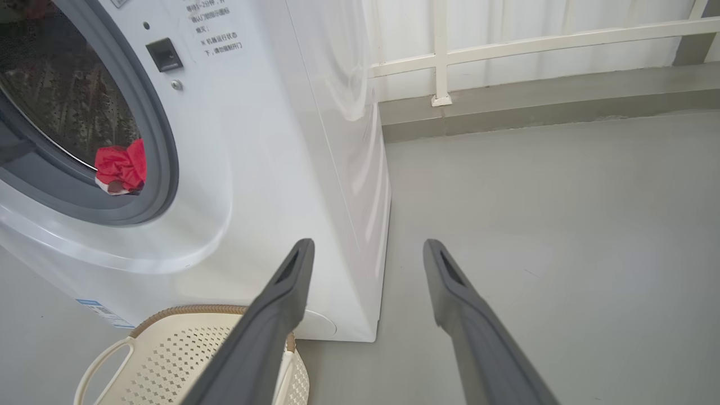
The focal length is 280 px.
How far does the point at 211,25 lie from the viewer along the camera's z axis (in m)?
0.181

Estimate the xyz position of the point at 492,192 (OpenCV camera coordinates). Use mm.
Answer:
(371, -95, 755)

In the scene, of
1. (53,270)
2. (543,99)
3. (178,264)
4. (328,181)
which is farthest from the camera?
(543,99)

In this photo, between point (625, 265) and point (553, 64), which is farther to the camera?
point (553, 64)

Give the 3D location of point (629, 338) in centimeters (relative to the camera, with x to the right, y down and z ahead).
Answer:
(43.5, 17.9, 41.7)

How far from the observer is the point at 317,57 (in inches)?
10.50

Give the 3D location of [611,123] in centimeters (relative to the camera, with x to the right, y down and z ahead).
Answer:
(85.6, -34.9, 88.5)

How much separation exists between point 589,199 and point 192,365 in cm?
95.4

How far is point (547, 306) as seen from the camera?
1.599 feet

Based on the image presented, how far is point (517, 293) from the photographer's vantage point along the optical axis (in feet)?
1.700

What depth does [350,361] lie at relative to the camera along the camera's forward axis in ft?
1.596

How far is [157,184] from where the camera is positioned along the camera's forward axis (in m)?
0.307

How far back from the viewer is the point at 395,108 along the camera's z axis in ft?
3.833

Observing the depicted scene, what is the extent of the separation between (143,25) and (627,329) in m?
0.724

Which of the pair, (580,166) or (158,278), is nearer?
(158,278)

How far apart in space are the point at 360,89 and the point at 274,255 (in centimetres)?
31.0

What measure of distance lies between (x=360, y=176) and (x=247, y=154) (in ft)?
0.659

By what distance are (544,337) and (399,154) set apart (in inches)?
29.35

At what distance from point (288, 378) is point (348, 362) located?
6.27 inches

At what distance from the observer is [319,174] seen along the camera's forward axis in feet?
0.875

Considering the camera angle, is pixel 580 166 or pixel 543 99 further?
pixel 543 99

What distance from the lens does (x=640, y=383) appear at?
14.55 inches

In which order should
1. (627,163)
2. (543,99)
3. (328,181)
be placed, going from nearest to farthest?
(328,181), (627,163), (543,99)
